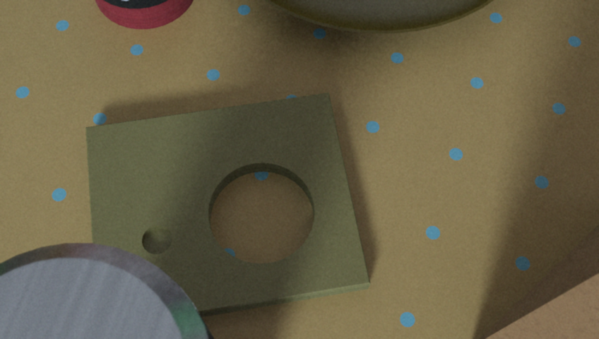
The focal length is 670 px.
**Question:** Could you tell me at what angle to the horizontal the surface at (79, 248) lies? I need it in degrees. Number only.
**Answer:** 45

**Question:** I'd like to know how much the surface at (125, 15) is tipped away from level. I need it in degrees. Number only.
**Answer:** 90

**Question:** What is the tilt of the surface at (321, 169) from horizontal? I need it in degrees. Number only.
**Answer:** 0

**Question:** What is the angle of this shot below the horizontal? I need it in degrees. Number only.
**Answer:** 67

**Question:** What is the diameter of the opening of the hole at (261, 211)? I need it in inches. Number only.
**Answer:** 1.6

